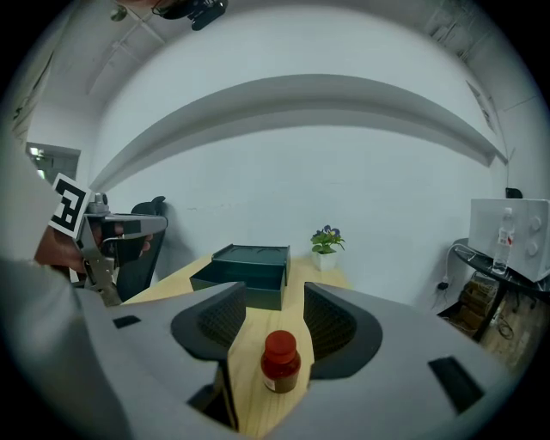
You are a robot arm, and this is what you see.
Q: Give the depth of point x=275, y=189 relative to the camera.
(A) 12.3 inches
(B) 22.3 inches
A: B
Q: Can you tell how far point x=248, y=124 is from the camera?
(A) 22.0 inches
(B) 48.1 inches
A: A
Q: Is point x=278, y=225 nearer the camera than point x=287, y=254 is?
(A) No
(B) Yes
A: A
Q: Give me the depth of point x=261, y=215.
(A) 54.0 inches
(B) 82.6 inches
(C) 23.1 inches
(D) 35.3 inches
A: C
Q: Give me the range from the camera to point x=216, y=124.
(A) 11.8 inches
(B) 3.1 inches
(C) 6.1 inches
(D) 22.9 inches
A: D
Q: Kindly provide the distance between point x=287, y=254 and point x=248, y=124.
(A) 12.2 inches
(B) 6.0 inches
(C) 3.0 inches
(D) 24.9 inches
A: D
Q: Find the distance between point x=239, y=274 and the camera.
(A) 24.3 inches
(B) 56.8 inches
(C) 15.9 inches
(D) 37.1 inches
A: C
